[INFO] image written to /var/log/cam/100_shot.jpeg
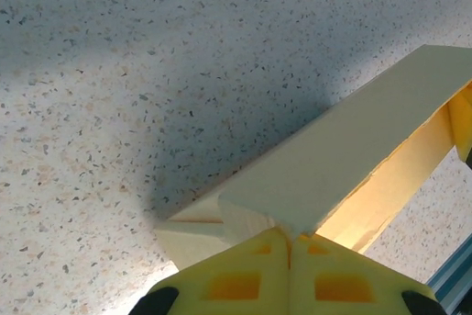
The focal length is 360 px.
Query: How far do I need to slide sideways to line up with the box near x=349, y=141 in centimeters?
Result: Something like 2 centimetres right.
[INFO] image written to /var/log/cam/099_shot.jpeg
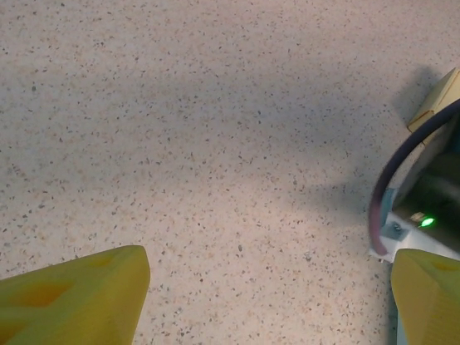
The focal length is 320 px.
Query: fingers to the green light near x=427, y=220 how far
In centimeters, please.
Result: roughly 10 centimetres
